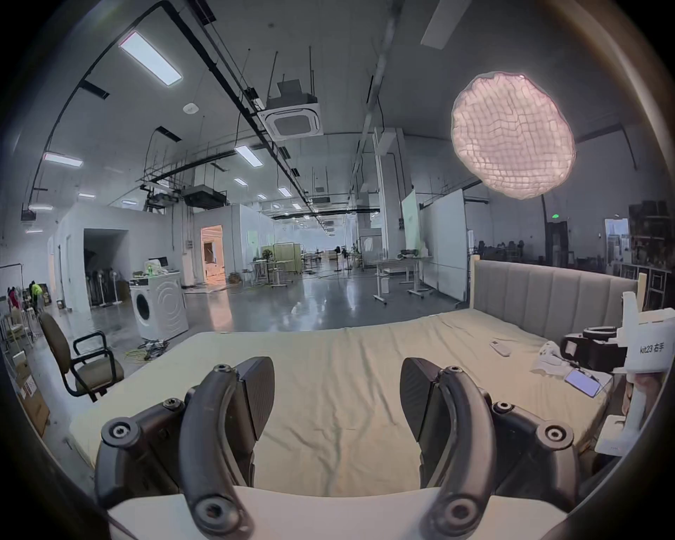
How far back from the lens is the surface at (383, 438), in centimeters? 39.1cm
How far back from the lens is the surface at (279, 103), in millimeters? 2402mm
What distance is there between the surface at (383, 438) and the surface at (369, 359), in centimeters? 42.4cm
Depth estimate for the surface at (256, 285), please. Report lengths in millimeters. 6061mm
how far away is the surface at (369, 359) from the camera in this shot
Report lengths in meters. 0.812m
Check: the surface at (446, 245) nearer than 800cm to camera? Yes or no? yes
